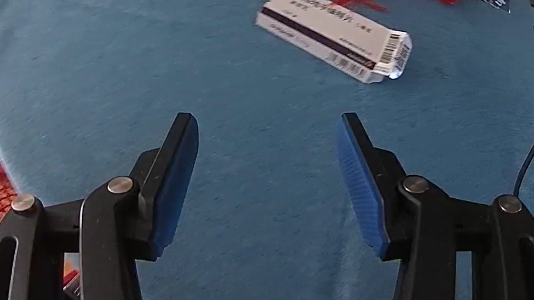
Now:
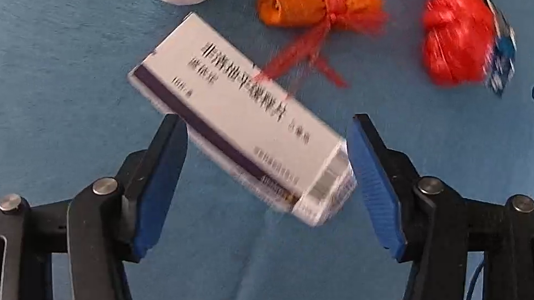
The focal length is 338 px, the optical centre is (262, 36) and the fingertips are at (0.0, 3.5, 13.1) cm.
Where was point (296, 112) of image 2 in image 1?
[358, 18]
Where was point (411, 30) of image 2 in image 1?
out of view
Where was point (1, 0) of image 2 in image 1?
[158, 0]
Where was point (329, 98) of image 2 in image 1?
[376, 14]
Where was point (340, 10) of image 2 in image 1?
out of view
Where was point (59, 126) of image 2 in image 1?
[217, 55]
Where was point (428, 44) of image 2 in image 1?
out of view
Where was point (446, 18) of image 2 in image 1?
out of view
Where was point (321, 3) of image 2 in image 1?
out of view
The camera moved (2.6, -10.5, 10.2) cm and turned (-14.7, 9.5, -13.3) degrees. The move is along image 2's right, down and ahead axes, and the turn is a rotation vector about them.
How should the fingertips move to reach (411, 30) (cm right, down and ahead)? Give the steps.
In image 1: out of view, so can't triangulate
Depth by eye ~ 22.2 cm
Right of the camera ~ 10.5 cm
Down from the camera ~ -0.4 cm
From the fingertips = (right, down, depth) - fingertips = (10.5, -0.4, 22.2) - (0.0, 3.5, 13.1) = (10.5, -3.9, 9.1) cm
Between the fingers? no
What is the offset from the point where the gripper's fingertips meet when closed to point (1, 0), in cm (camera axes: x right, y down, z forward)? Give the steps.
In image 1: (158, 0)
Lens distortion: large, but it has little effect on this depth
Without the rotation = (158, 0) rotated by (14.7, -9.5, 13.3) degrees = (106, -132)
Parallax in y = -132 - 0 = -132 px
Pixels from centre = -132 - 36 = -168 px
Depth = (focal length * move down - pixels from centre * move ahead) / parallax = (338 * (-10.5) - (-168) * 10.2) / (-132) = (-3549 - (-1713.6)) / (-132) = -1835.4 / (-132) = 13.9 cm
Right of the camera ~ -13.7 cm
Down from the camera ~ -1.9 cm
From the fingertips = (right, down, depth) - fingertips = (-13.7, -1.9, 13.9) - (0.0, 3.5, 13.1) = (-13.7, -5.4, 0.8) cm
Between the fingers? no
